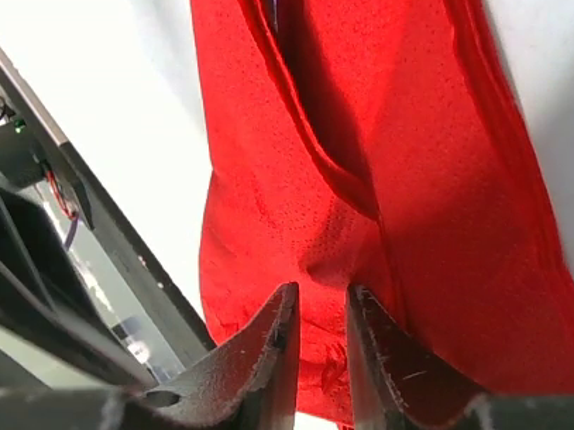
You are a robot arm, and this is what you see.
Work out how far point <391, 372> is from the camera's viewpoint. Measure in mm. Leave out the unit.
84
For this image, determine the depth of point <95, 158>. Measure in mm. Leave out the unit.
414
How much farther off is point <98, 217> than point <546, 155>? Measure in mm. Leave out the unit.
431
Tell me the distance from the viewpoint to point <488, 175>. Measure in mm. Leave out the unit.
90
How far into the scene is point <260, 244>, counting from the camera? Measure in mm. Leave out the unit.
171
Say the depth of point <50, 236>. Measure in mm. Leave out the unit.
199
